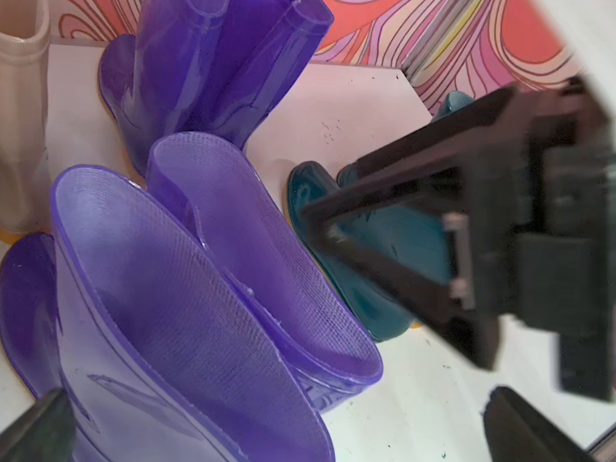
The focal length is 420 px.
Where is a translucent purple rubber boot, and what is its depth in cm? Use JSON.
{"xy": [202, 179], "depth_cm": 24.9}
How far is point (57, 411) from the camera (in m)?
0.089
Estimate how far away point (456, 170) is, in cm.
13.3
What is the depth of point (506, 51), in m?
0.830
